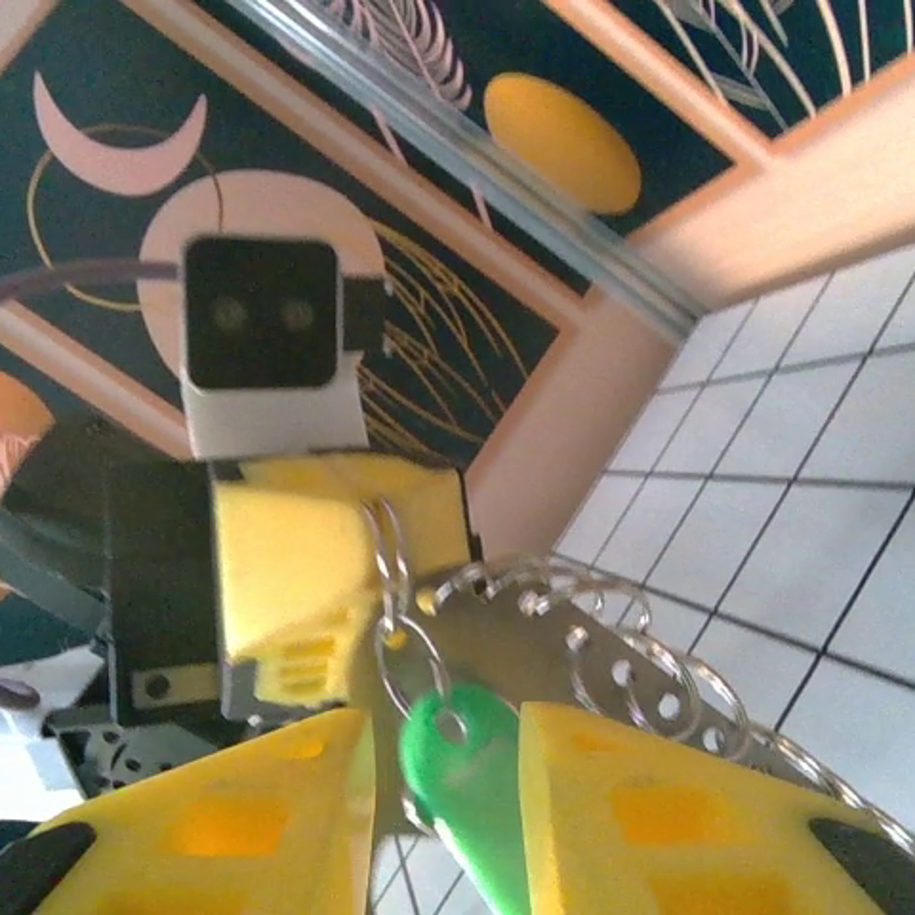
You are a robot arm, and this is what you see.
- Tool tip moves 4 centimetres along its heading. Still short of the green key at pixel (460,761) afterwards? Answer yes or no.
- No
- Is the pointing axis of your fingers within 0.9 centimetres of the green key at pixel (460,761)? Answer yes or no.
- No
